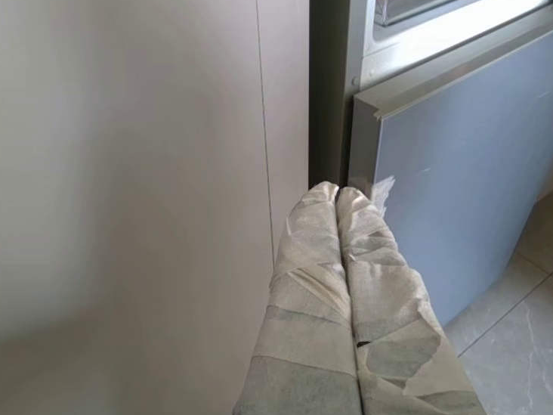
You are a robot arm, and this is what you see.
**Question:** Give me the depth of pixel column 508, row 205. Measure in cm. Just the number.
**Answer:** 102

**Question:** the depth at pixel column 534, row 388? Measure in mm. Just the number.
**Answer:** 1126

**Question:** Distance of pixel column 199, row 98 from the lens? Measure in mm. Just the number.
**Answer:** 495

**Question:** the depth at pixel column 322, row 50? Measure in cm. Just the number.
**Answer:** 58

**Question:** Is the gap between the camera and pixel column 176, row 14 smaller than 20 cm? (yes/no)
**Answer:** No.

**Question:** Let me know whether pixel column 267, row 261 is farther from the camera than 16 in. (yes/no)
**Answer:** Yes.

